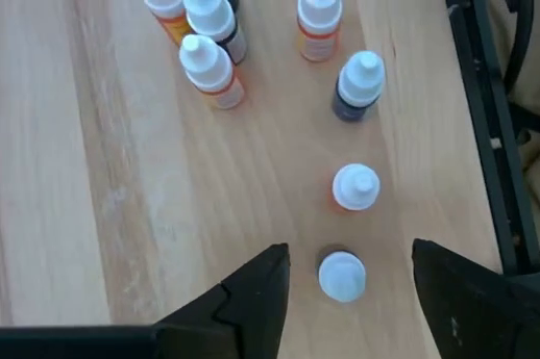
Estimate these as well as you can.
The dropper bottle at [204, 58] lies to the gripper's left.
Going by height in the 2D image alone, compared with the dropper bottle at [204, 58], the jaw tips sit lower.
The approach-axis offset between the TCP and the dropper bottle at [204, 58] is 32 mm.
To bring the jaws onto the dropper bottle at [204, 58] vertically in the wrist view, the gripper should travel 59 mm up.
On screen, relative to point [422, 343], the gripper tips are higher.
